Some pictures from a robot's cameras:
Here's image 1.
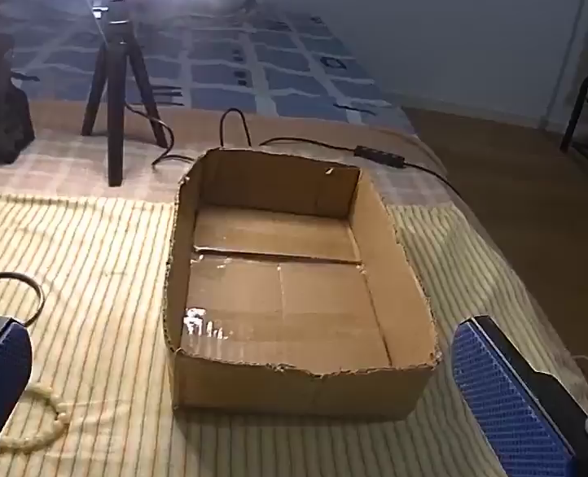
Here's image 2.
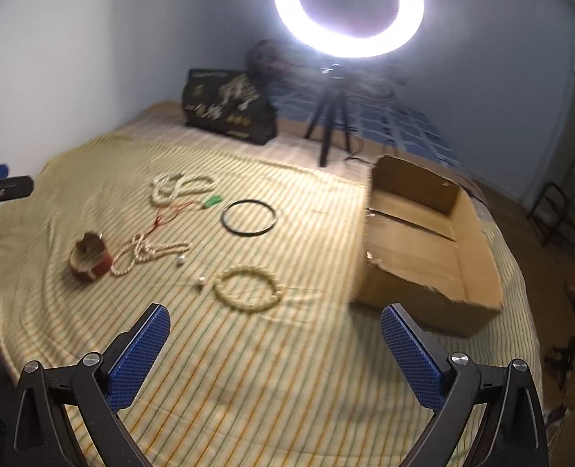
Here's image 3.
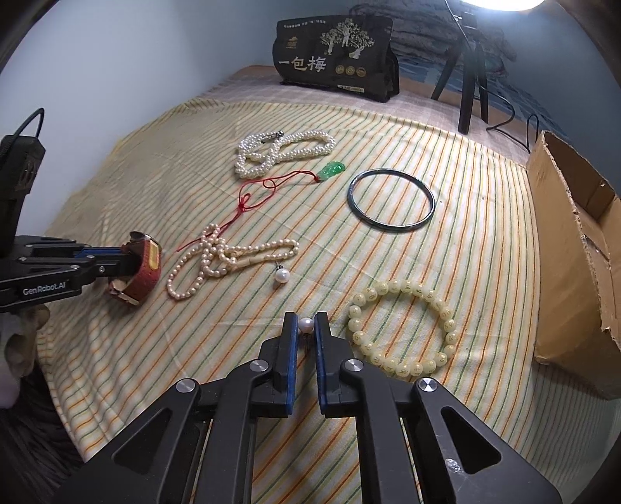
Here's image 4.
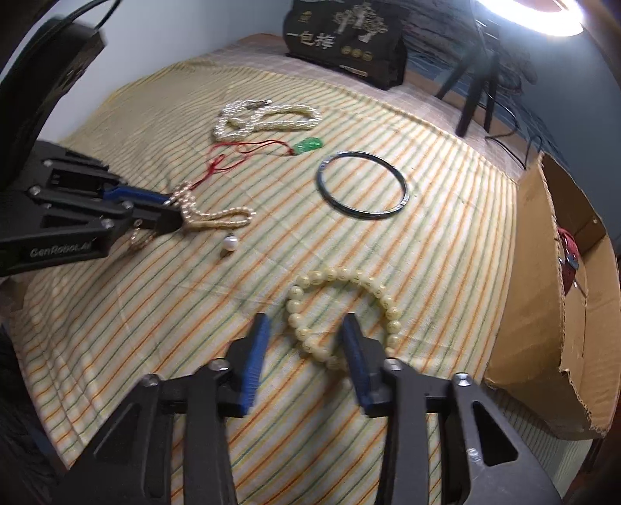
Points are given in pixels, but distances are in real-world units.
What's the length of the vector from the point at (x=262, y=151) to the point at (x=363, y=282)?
approx 13.5 cm
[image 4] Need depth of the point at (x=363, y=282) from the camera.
The camera is 13.1 cm from the point at (x=363, y=282).
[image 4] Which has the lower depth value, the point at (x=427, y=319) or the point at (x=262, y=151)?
The closer one is the point at (x=427, y=319).
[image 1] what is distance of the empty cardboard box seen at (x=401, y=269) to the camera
I'd say 38.7 cm.
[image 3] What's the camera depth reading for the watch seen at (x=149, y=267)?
14.4 cm, roughly.
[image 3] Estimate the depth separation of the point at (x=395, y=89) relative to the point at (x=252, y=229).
Depth difference is 13.7 cm.
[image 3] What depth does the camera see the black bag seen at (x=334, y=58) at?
Maybe 28.8 cm.
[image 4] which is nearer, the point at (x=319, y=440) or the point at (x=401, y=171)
Closer: the point at (x=319, y=440)
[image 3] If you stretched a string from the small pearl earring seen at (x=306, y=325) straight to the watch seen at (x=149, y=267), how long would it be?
11.7 cm
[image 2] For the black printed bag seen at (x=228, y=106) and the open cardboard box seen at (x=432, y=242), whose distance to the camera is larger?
It's the black printed bag.
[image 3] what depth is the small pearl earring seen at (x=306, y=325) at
12.5 cm or so.
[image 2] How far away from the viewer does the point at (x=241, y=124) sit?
48.1 cm from the camera.
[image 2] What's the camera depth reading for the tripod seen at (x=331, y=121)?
Roughly 44.4 cm.
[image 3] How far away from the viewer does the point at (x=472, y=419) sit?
Its depth is about 4.5 cm.
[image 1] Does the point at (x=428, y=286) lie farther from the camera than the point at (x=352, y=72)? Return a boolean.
false
